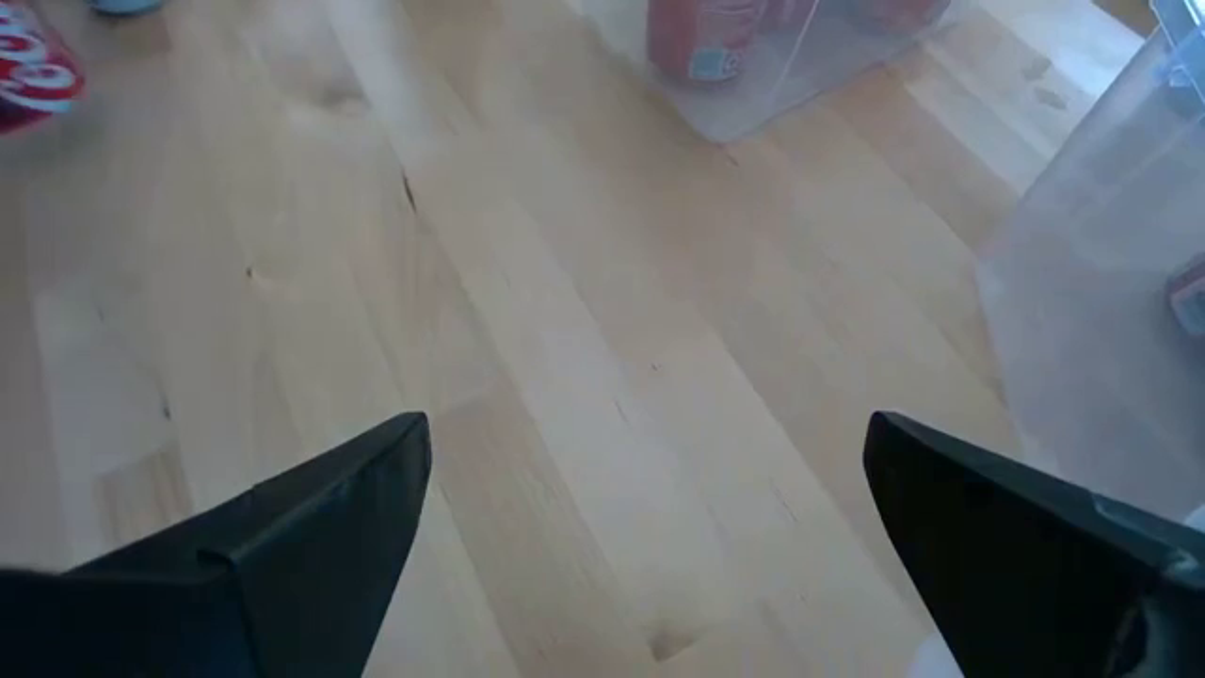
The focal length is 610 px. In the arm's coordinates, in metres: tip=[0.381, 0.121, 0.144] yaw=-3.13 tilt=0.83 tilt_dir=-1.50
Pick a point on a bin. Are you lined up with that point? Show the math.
Bin: pixel (1085, 255)
Where the gripper would land, going straight down: (654, 559)
Offset right in the picture ≈ 0.218 m
Offset up in the picture ≈ 0.139 m
Picture right, in the arm's axes = (cos(yaw), sin(yaw)) = (cos(-3.13), sin(-3.13)) = (-1.000, -0.012)
Picture up, in the arm's axes = (-sin(yaw), cos(yaw)) = (0.012, -1.000)
Move = offset right × picture right + offset up × picture up = 0.218 × (-1.000, -0.012) + 0.139 × (0.012, -1.000) = (-0.216, -0.142) m
Goal = tip + move = (0.381, 0.121) + (-0.216, -0.142) = (0.165, -0.021) m
Length of the move = √((-0.216)² + (-0.142)²) = 0.258 m
Lined up (within 0.02 m)? 0.258 ≥ 0.02, so no
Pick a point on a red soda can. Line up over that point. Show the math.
Red soda can: pixel (701, 29)
Where the gripper would land, going straight down: (654, 559)
Offset right in the picture ≈ 0.034 m
Offset up in the picture ≈ 0.257 m
Picture right, in the arm's axes = (cos(yaw), sin(yaw)) = (cos(-3.13), sin(-3.13)) = (-1.000, -0.012)
Picture up, in the arm's axes = (-sin(yaw), cos(yaw)) = (0.012, -1.000)
Move = offset right × picture right + offset up × picture up = 0.034 × (-1.000, -0.012) + 0.257 × (0.012, -1.000) = (-0.031, -0.257) m
Goal = tip + move = (0.381, 0.121) + (-0.031, -0.257) = (0.350, -0.136) m
Length of the move = √((-0.031)² + (-0.257)²) = 0.259 m
Lined up before moving (within 0.02 m)? 0.259 ≥ 0.02, so no
